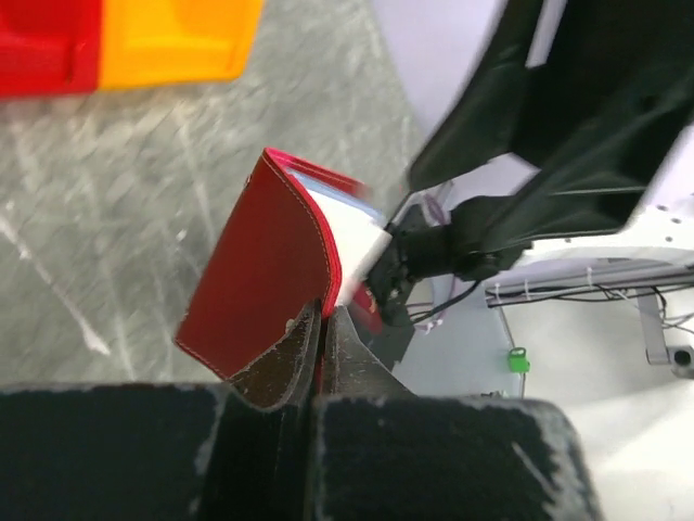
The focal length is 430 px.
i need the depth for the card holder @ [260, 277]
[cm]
The z-distance from the camera to the card holder @ [260, 277] is 15.6 cm.
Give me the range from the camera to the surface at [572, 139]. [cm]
From the viewpoint of this photo, the surface at [572, 139] is 17.1 cm away.
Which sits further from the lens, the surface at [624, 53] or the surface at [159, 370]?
Of the surface at [159, 370] and the surface at [624, 53], the one with the larger depth is the surface at [159, 370].
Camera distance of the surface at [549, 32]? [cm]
The depth of the surface at [549, 32] is 20.6 cm.
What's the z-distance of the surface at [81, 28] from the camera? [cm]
The distance from the camera to the surface at [81, 28] is 20.1 cm.
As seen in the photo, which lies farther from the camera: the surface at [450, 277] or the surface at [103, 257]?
For the surface at [450, 277] versus the surface at [103, 257], the deeper object is the surface at [450, 277].
